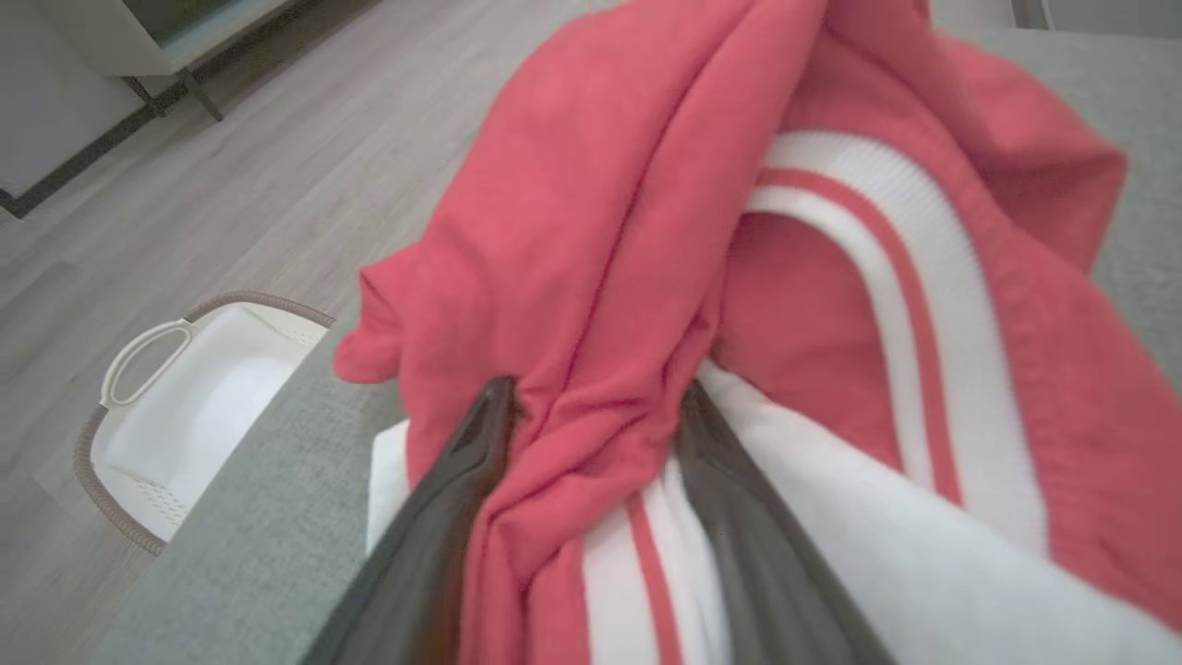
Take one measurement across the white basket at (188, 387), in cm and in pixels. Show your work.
True size ≈ 24.8 cm
Edges: (98, 507), (259, 293)
Size in the image = √((259 - 98)² + (507 - 293)²) = 268 px
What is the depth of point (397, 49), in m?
1.221
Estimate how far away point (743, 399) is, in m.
0.093
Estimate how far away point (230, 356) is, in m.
0.517
